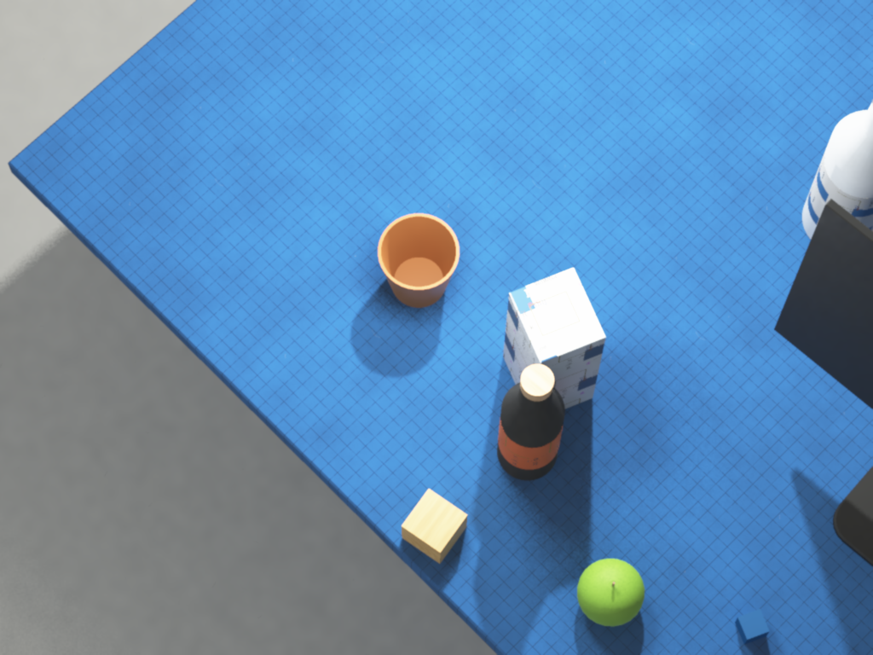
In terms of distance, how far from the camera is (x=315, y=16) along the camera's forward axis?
102.90 inches

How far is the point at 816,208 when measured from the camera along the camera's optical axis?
247.3cm

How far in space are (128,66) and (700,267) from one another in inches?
24.79

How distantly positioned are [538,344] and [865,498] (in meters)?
0.386

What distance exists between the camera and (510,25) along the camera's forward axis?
2.612 metres

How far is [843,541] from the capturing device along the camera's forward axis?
7.965 feet

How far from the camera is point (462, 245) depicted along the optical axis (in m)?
2.531

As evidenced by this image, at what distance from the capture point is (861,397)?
2.338 metres

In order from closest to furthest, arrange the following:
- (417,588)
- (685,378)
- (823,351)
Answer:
(823,351), (685,378), (417,588)

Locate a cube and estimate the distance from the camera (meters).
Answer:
(752, 626), 2.380 meters

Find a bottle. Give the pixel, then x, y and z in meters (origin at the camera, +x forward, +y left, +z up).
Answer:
(530, 425), at (2.301, -0.087, -0.090)

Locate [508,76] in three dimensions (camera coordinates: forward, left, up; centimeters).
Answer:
(259.3, -7.5, 26.2)

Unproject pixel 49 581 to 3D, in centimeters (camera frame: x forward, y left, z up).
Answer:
(311.8, 48.6, -31.8)

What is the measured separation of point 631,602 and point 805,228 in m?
0.446

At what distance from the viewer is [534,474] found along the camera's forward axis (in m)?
2.432

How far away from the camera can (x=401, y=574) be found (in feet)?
10.248

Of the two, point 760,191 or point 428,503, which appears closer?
point 428,503

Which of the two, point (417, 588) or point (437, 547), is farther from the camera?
point (417, 588)

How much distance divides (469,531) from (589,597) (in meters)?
0.146
